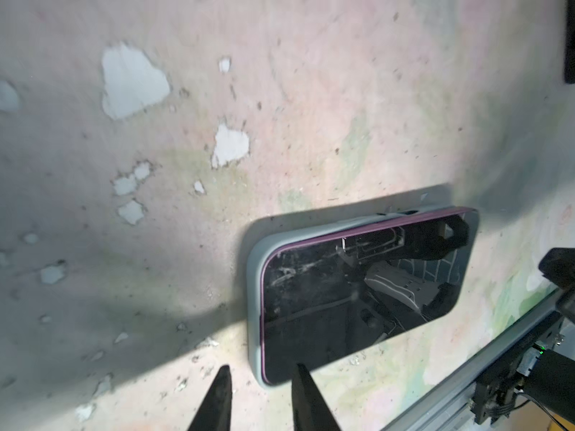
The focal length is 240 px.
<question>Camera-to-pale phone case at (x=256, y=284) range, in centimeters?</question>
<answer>Around 9.6 cm</answer>
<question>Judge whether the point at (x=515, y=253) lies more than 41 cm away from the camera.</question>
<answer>No</answer>
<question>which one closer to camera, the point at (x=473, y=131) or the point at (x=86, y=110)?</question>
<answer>The point at (x=86, y=110)</answer>
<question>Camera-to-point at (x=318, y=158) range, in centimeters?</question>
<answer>Around 11.4 cm</answer>
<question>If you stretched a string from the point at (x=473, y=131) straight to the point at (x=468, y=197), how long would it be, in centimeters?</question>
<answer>Around 4.2 cm</answer>
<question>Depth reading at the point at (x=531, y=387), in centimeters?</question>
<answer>Around 30.1 cm</answer>
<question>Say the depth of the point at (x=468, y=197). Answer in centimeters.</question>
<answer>Around 19.1 cm</answer>
